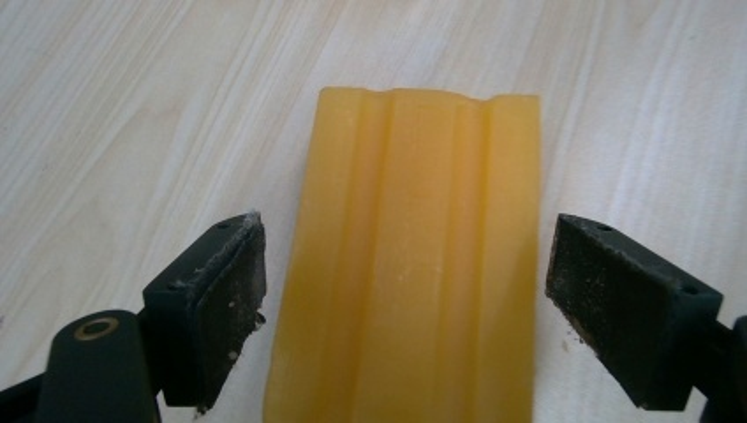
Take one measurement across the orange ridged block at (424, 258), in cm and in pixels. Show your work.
True span ≈ 7.0 cm
Opposite edges: (291, 254), (534, 263)
Span in pixels = √((534 − 291)² + (263 − 254)²) = 243 px
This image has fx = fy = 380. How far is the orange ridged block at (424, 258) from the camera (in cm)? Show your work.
Distance from the camera = focal length × true span / span in pixels = 380 × 7.0 / 243 = 10.9 cm
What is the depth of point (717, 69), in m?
0.144
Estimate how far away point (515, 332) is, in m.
0.102
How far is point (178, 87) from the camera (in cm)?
17.4
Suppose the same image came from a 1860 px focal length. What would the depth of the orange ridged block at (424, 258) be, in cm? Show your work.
Distance from the camera = focal length × true span / span in pixels = 1860 × 7.0 / 243 = 53.6 cm
